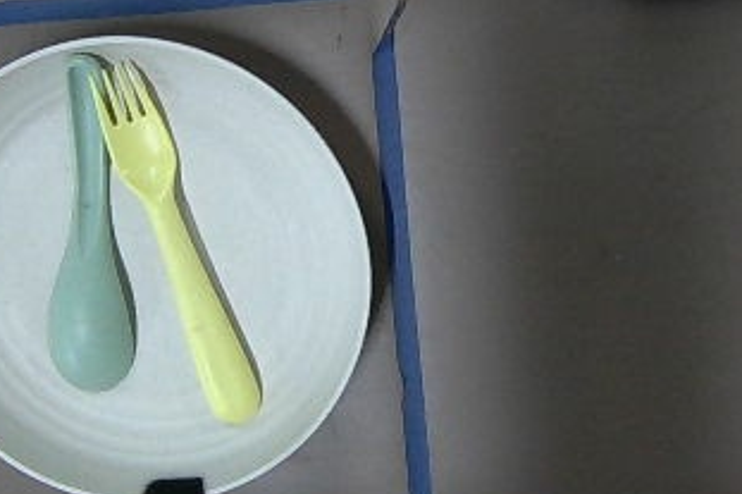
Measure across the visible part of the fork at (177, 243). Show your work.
Actual span ~ 16.2 cm
Opposite edges: (111, 68), (244, 421)
Span in pixels = sqrt((244 - 111)**2 + (421 - 68)**2) = 377 px
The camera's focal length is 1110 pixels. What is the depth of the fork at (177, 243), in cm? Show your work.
Distance = focal length * actual span / span in pixels = 1110 * 16.2 / 377 = 47.7 cm
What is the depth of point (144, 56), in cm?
45.6
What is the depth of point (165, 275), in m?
0.48
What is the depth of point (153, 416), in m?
0.49
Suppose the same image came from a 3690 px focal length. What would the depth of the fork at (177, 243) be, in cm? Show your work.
Distance = focal length * actual span / span in pixels = 3690 * 16.2 / 377 = 158.6 cm
